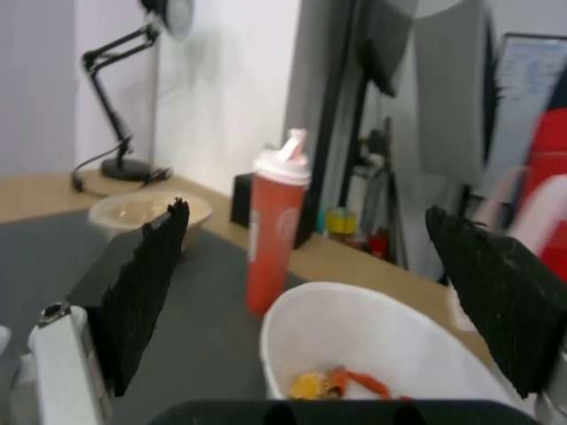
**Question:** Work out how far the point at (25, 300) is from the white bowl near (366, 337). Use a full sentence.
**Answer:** As the crow flies, the point at (25, 300) to the white bowl near (366, 337) is 0.467 metres.

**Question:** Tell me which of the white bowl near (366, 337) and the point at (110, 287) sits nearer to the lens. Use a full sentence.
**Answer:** Of the two, the white bowl near (366, 337) and the point at (110, 287), the one nearest the camera is the point at (110, 287).

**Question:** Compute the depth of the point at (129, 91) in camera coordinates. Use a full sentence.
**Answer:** The distance from the camera to the point at (129, 91) is 1.069 metres.

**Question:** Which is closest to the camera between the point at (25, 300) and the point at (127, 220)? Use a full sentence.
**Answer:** In the comparison between the point at (25, 300) and the point at (127, 220), the closer to the camera is the point at (25, 300).

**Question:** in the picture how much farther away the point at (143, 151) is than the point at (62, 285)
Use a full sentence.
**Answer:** With the point at (62, 285) set to zero depth, the point at (143, 151) sits at 0.654 metres.

